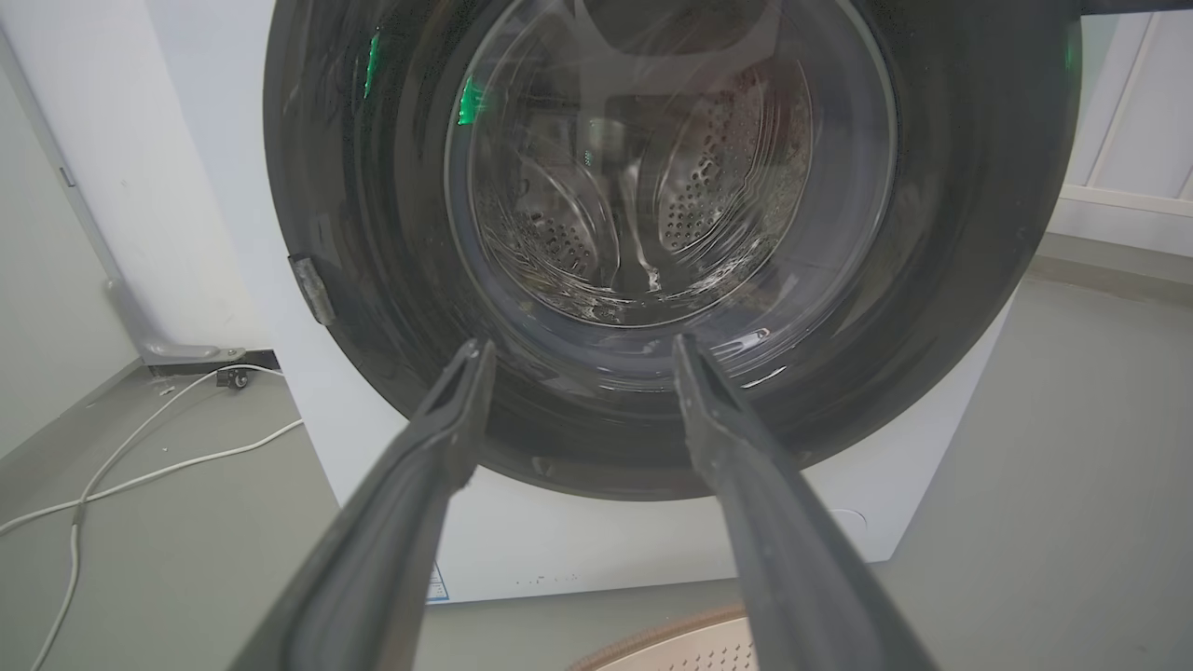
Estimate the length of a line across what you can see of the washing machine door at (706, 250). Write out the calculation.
Physical span ~ 49.3 cm
Opposite edges: (289, 250), (1035, 250)
Apparent span = 1035 - 289 = 746 px
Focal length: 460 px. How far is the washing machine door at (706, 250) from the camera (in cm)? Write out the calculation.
Distance = focal length * physical span / apparent span = 460 * 49.3 / 746 = 30.4 cm
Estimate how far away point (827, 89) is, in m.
0.319
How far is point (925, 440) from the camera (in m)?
0.454
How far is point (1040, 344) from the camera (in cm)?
99.1
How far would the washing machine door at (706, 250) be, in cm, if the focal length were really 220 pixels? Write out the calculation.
Distance = focal length * physical span / apparent span = 220 * 49.3 / 746 = 14.5 cm
